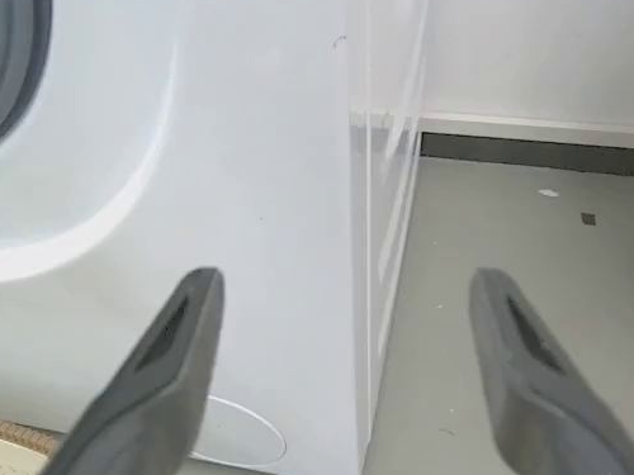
the white washing machine at pixel 237,55 depth estimate (mm): 256
the white washing machine at pixel 237,55 to point 256,346 straight line (mm): 201
lens-to-point 601,41 distance (mm): 718
3D distance between point 327,364 and point 18,160 (mm): 219
farther from lens, point 327,364 or point 211,55: point 327,364
true distance point 211,55 to point 562,423 (mm): 219
depth to point 256,346 (mm): 397
distance from camera to point 562,423 (mm): 78
